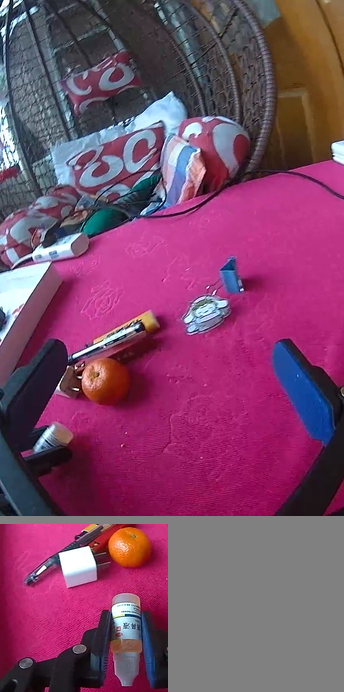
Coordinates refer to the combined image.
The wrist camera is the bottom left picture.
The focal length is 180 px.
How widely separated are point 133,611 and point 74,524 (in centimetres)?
15.0

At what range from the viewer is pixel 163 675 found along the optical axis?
0.067 metres

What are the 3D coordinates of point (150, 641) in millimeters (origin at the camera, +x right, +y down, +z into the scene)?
(33, 18, 85)

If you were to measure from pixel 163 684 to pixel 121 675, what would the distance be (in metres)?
0.039

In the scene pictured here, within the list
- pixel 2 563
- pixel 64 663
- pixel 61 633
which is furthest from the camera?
pixel 2 563

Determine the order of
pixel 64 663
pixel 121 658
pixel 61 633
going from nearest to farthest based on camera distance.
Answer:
pixel 64 663, pixel 121 658, pixel 61 633

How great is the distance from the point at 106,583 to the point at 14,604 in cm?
8.9

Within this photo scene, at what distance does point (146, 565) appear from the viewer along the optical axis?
164mm

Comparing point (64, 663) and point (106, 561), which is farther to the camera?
point (106, 561)

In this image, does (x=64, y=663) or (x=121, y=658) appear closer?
(x=64, y=663)

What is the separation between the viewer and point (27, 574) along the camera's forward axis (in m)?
0.173

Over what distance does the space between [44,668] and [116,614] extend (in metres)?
0.057

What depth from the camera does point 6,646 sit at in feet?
0.460

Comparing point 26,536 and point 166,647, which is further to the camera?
point 26,536

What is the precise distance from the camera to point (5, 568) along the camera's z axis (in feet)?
0.592

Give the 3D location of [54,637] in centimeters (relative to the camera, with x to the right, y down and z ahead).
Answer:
(-2.4, 2.4, 14.1)

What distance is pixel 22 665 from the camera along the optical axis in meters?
0.078

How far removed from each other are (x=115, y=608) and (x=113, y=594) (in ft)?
0.133

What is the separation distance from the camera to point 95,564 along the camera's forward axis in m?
0.143

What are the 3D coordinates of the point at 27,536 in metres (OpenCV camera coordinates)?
(-0.074, -0.084, 0.201)

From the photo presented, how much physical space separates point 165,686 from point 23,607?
0.131 m

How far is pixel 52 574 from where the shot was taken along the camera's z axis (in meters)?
0.170

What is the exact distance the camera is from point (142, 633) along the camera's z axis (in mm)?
105
